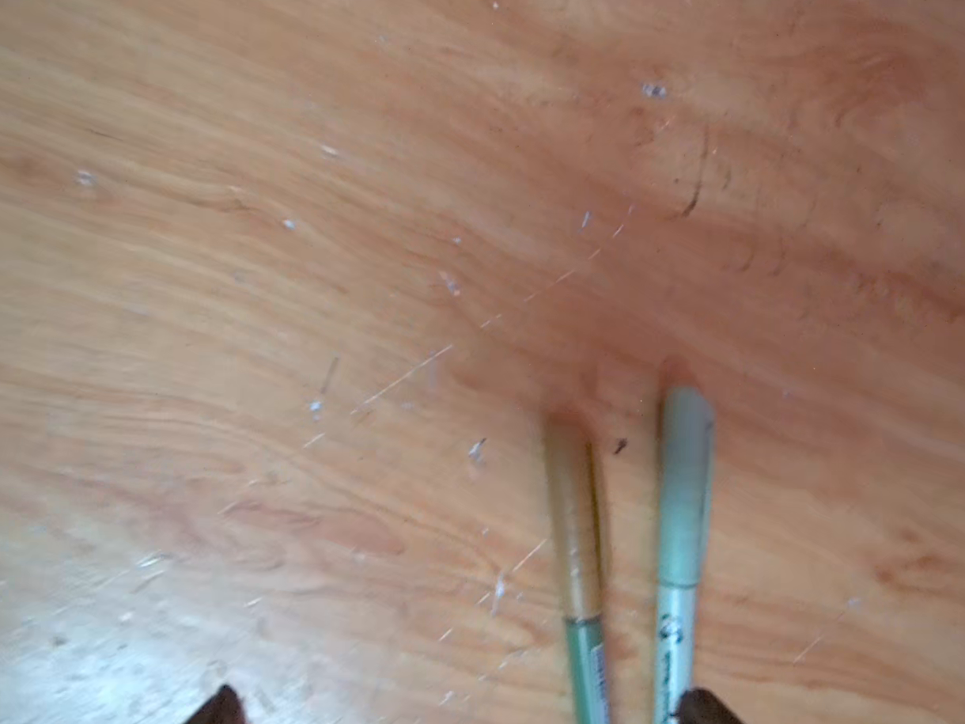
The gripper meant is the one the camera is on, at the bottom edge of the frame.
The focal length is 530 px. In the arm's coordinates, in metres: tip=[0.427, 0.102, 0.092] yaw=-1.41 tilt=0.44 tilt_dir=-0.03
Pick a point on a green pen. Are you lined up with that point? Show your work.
Green pen: pixel (569, 449)
Spot straight below the gripper: (434, 576)
Gap right in the image ≈ 0.043 m
Gap up in the image ≈ 0.039 m
Image right, in the arm's axes = (cos(yaw), sin(yaw)) = (cos(-1.41), sin(-1.41)) = (0.160, -0.987)
Image up, in the arm's axes = (-sin(yaw), cos(yaw)) = (0.987, 0.160)
Move = gap right · image right + gap up · image up = 0.043 · (0.160, -0.987) + 0.039 · (0.987, 0.160) = (0.045, -0.036) m
Goal = tip + move = (0.427, 0.102) + (0.045, -0.036) = (0.472, 0.066) m
Length of the move = √(0.045² + (-0.036)²) = 0.058 m
Lined up (within 0.02 m)? 0.058 ≥ 0.02, so no
